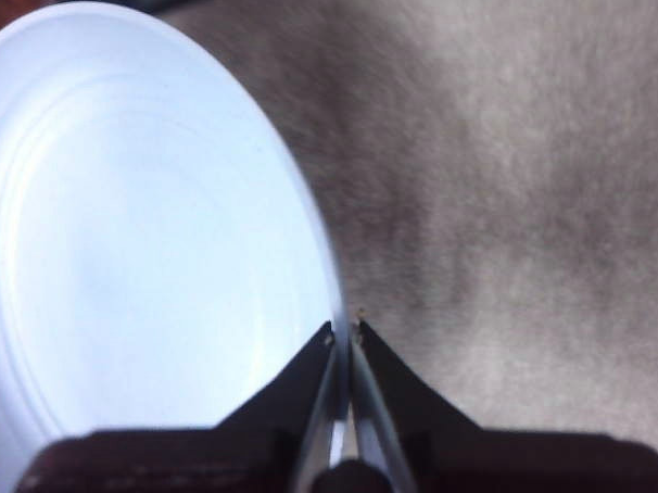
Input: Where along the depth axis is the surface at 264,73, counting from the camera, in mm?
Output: 212 mm
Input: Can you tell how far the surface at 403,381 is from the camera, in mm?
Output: 96 mm
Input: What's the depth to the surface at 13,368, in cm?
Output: 20.7 cm
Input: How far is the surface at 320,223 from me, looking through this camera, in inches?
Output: 5.1 in
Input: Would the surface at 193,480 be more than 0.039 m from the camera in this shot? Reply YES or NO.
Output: YES
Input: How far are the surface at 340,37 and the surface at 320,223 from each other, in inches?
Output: 3.9 in
